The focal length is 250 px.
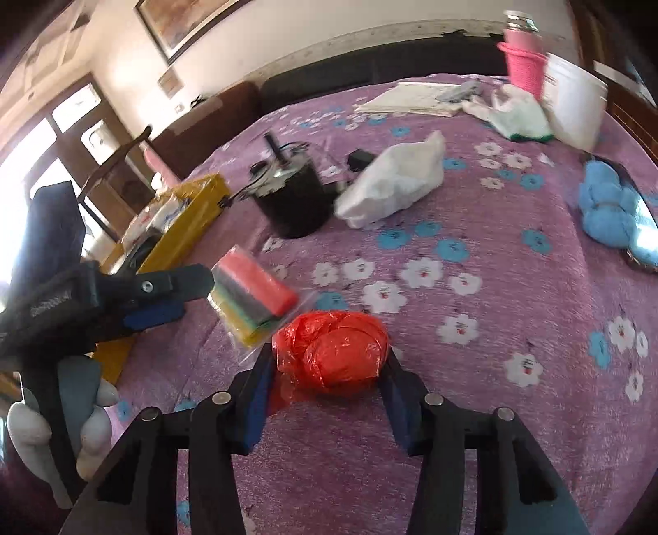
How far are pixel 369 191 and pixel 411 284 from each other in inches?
2.56

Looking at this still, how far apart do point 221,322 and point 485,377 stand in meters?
0.179

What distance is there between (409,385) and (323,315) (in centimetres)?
4.7

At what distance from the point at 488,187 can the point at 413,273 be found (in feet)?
0.364

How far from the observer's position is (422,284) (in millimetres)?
141

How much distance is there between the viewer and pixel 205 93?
1.580 m

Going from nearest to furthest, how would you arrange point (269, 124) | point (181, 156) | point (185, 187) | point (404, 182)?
point (404, 182) → point (185, 187) → point (269, 124) → point (181, 156)

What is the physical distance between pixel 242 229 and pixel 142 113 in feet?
10.567

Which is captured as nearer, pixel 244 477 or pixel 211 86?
pixel 244 477

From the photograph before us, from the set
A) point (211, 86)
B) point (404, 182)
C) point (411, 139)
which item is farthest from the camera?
point (211, 86)

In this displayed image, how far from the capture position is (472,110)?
0.240 metres

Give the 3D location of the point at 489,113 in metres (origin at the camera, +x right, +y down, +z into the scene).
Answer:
(0.200, -0.208, 0.205)

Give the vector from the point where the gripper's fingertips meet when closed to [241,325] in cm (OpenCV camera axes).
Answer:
(-5.5, -1.0, 2.7)

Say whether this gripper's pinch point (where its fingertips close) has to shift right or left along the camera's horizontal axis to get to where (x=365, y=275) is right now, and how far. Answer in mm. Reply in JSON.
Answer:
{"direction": "right", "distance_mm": 25}

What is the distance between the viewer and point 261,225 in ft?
0.787

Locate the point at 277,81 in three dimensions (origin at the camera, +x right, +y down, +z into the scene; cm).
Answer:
(-31.7, -133.9, 125.5)

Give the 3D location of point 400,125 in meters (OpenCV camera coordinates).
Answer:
(0.101, -0.213, 0.280)

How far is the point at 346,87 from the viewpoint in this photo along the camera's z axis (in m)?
1.116

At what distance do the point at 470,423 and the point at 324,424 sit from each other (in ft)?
0.240

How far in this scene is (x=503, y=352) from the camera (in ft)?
0.328

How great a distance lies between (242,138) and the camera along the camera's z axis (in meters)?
0.542

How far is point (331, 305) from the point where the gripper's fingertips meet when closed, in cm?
3.5

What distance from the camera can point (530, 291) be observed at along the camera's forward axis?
0.358 ft

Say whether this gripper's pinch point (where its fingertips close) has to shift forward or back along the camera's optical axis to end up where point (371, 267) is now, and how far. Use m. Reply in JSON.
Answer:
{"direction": "forward", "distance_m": 0.033}

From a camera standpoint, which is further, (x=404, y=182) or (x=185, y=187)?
(x=185, y=187)

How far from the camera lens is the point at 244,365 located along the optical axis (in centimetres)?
15.1

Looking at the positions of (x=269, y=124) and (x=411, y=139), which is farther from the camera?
(x=269, y=124)
